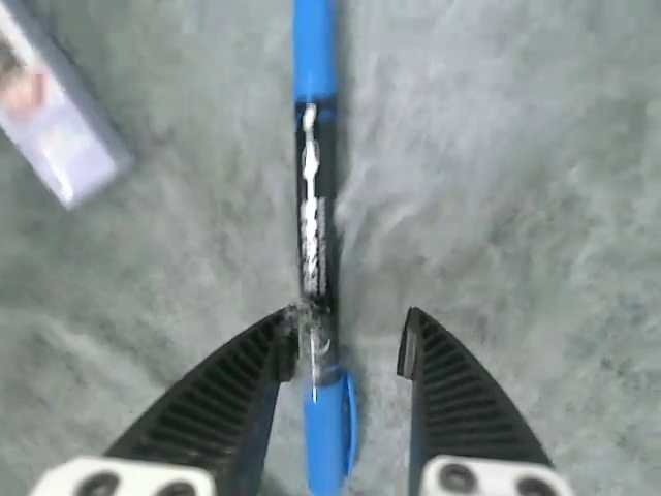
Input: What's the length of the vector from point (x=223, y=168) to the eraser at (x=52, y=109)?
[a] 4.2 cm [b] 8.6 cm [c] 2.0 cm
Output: a
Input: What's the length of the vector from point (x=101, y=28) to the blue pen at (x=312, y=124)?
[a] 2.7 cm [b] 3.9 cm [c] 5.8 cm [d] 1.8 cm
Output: c
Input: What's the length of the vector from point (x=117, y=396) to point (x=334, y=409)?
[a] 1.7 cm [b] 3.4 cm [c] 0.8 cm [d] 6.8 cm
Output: d
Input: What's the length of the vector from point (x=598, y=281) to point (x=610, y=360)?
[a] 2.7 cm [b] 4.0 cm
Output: a
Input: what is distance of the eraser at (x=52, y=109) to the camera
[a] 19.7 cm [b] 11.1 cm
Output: b
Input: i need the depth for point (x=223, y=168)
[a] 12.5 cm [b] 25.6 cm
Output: a
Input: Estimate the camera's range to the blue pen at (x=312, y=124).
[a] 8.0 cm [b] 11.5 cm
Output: b
